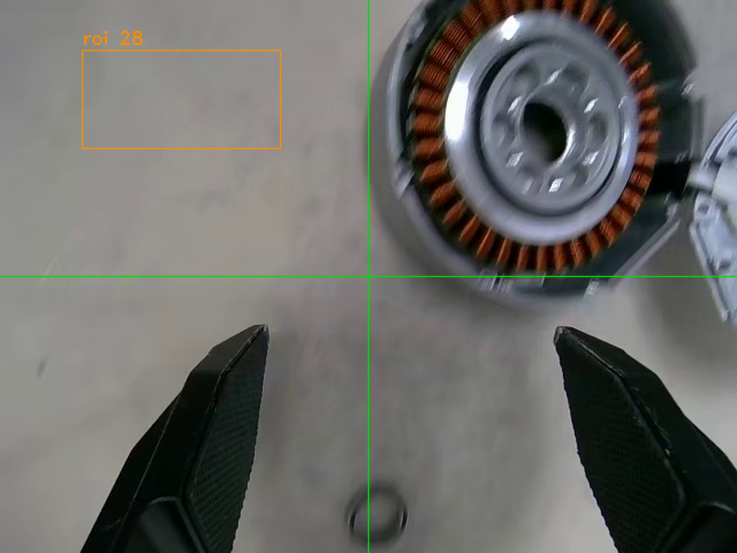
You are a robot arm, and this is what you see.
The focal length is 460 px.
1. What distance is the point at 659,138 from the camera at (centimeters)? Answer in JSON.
{"estimate_cm": 12.5}
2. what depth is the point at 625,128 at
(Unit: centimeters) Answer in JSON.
{"estimate_cm": 12.0}
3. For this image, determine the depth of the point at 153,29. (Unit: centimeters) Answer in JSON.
{"estimate_cm": 10.3}
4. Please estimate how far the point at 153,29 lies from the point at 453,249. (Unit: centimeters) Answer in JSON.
{"estimate_cm": 8.6}
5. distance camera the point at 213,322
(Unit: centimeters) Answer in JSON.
{"estimate_cm": 10.8}
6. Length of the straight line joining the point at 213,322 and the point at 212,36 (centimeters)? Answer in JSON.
{"estimate_cm": 6.8}
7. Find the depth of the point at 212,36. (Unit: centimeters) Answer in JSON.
{"estimate_cm": 10.6}
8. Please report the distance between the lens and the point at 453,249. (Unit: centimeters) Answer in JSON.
{"estimate_cm": 11.0}
